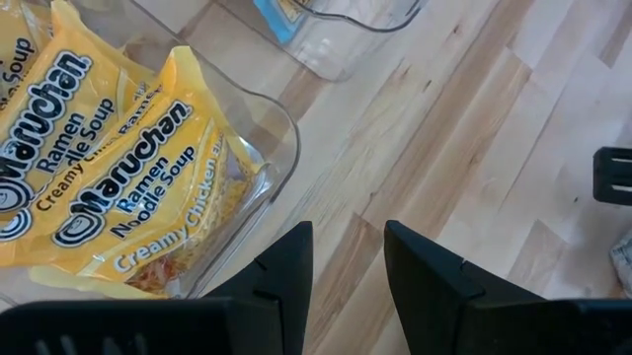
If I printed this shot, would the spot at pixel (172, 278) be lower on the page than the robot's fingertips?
Yes.
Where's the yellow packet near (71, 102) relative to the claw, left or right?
Left.
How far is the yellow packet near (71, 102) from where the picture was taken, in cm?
Approx. 18.4 cm.
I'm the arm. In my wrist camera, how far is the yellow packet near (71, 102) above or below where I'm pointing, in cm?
Up 3.6 cm.
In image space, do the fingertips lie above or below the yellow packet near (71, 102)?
Below.
